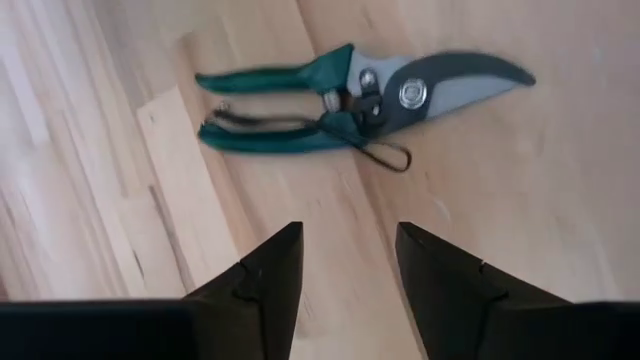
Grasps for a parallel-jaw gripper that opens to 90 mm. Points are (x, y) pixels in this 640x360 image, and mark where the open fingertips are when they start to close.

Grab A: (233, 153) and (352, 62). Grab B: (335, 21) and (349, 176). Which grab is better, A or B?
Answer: B

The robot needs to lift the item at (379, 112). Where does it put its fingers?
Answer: [[327, 32], [340, 172]]

